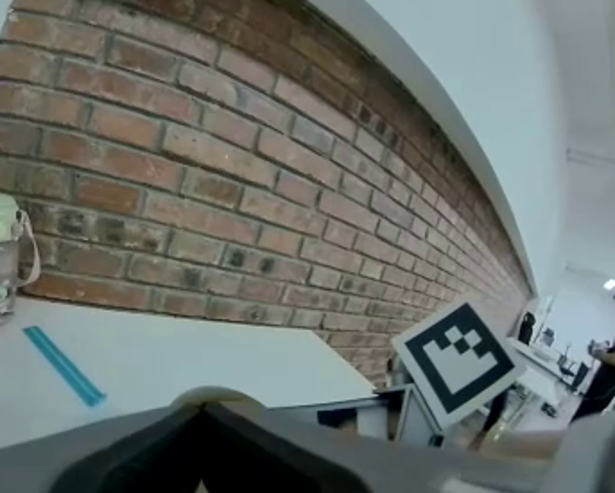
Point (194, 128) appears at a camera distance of 0.426 m.
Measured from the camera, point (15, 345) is 0.196 m away.
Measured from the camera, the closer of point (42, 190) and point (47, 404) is point (47, 404).
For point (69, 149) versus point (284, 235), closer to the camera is point (69, 149).
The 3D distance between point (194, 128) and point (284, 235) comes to 0.294 m.
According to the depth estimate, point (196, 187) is 0.454 m from the camera.
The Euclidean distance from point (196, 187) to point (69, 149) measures 0.226 m.
